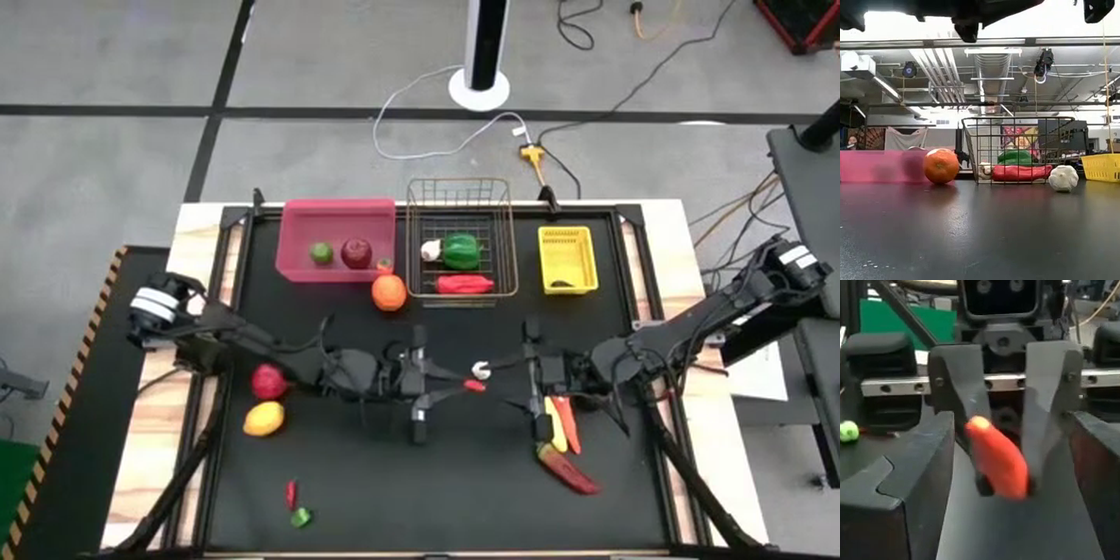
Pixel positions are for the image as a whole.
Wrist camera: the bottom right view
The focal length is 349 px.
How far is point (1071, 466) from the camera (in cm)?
49.5
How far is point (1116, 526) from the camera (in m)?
0.078
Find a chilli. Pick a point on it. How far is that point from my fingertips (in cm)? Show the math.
Where the fingertips would meet: pixel (1020, 430), depth ≈ 10.9 cm
Chilli: pixel (996, 458), depth ≈ 12.5 cm
Ahead = object depth − fingertip depth = 12.5 − 10.9 = 1.6 cm
Right of the fingertips ≈ -0.7 cm
Down from the fingertips ≈ 1.3 cm
Distance = √(ahead² + right² + down²) = √(1.6² + (-0.7)² + 1.3²) = 2.2 cm
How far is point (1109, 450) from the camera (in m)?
0.079
